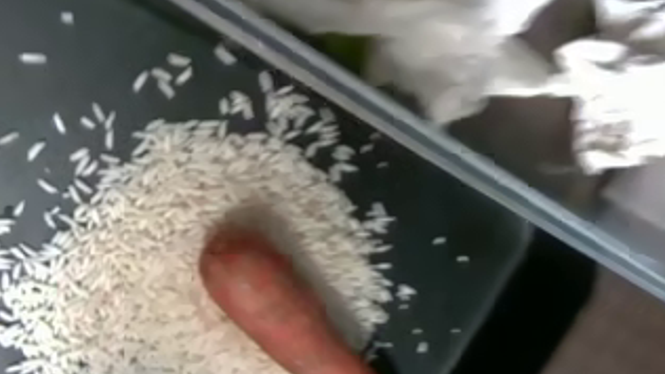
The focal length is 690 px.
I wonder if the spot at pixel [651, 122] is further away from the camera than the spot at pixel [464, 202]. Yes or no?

No

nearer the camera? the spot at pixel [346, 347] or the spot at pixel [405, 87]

spot at pixel [405, 87]

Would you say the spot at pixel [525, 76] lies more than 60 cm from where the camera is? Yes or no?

No

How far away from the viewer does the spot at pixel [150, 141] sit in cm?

23.9

